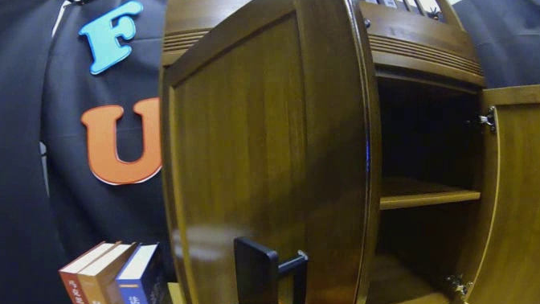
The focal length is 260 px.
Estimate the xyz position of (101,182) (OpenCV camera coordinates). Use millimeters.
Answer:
(-527, 89, 678)

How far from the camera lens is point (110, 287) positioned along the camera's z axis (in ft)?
0.98

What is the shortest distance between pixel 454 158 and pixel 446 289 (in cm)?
33.1

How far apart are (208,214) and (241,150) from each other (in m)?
0.09

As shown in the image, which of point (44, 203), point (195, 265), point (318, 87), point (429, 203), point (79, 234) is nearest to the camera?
point (318, 87)

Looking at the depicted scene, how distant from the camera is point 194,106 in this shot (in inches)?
10.12

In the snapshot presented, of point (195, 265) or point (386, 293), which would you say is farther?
point (386, 293)

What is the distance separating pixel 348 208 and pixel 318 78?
0.08m

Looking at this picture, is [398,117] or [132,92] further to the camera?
[132,92]

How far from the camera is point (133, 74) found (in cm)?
71.7

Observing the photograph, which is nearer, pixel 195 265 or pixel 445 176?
pixel 195 265

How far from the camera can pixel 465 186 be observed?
395mm

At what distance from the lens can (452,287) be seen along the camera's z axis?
1.235 ft

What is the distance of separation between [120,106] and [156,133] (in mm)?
167

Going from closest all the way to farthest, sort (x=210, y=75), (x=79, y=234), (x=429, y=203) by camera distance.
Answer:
(x=210, y=75)
(x=429, y=203)
(x=79, y=234)

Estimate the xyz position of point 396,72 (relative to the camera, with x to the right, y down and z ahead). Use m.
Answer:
(0.190, -0.144, 0.342)

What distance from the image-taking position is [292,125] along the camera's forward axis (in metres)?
0.15

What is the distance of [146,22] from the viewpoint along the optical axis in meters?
0.74

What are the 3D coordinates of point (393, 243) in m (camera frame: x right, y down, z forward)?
(0.366, 0.287, 0.644)

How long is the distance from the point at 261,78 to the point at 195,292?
1.034ft

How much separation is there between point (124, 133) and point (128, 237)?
0.38 meters

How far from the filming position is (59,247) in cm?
54.9

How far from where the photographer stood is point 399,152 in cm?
60.2
